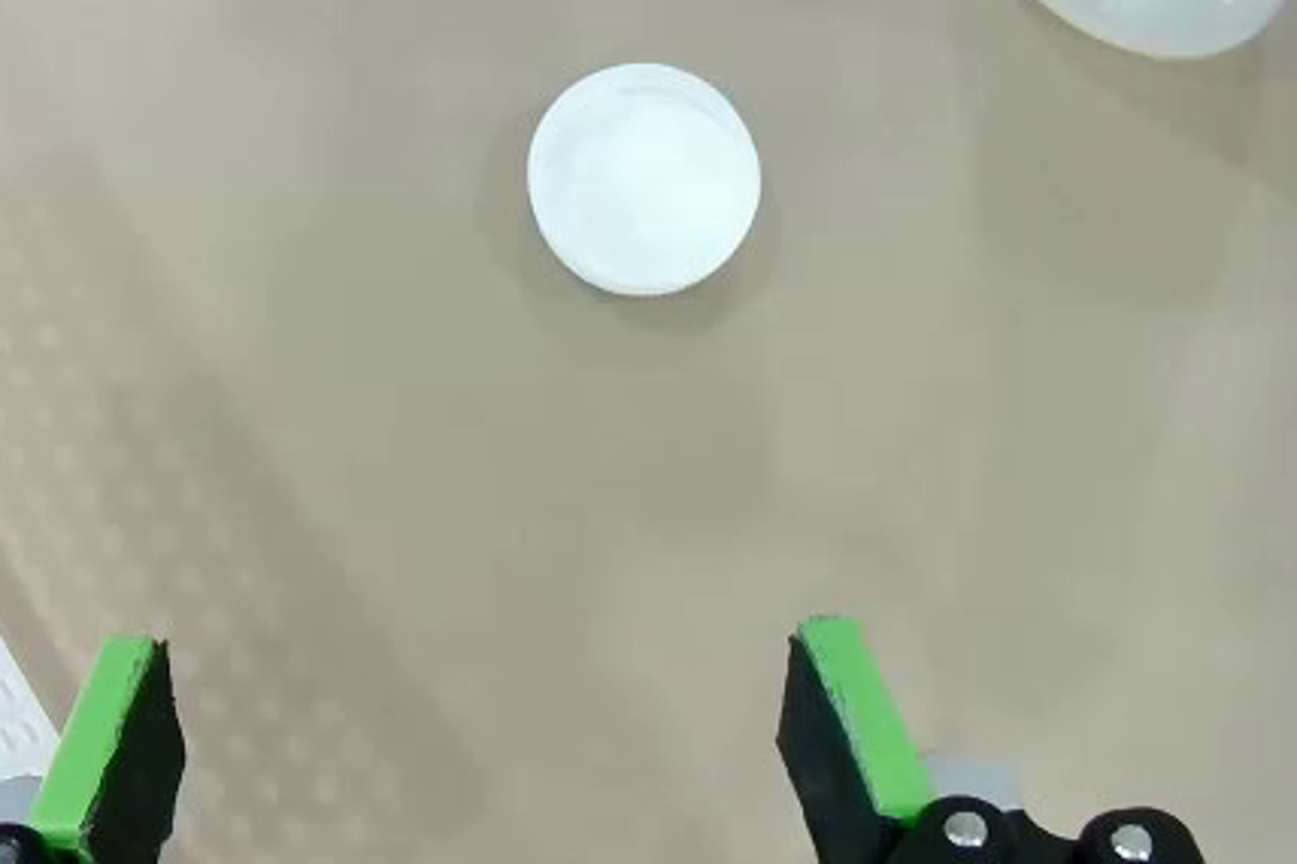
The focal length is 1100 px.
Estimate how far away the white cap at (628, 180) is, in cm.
25.7
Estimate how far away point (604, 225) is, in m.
0.247
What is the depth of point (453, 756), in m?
0.242
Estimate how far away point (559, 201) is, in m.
0.246
